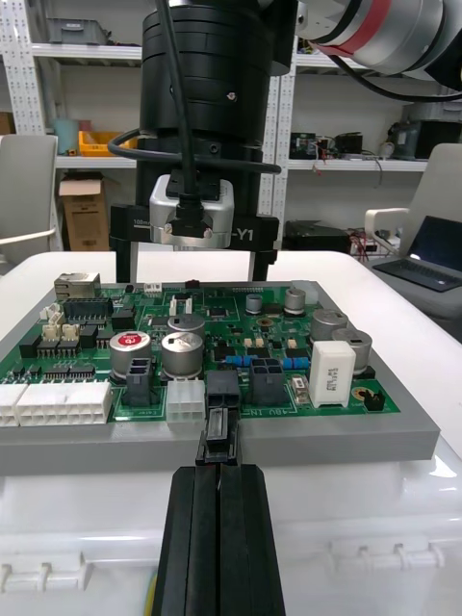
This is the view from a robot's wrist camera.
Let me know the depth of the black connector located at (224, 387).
5.5 in

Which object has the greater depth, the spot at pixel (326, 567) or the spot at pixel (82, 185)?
the spot at pixel (82, 185)

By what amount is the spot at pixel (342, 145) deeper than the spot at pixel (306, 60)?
20.0 in

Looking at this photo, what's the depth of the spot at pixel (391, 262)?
63.8 in

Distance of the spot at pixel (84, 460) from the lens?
5.1 in

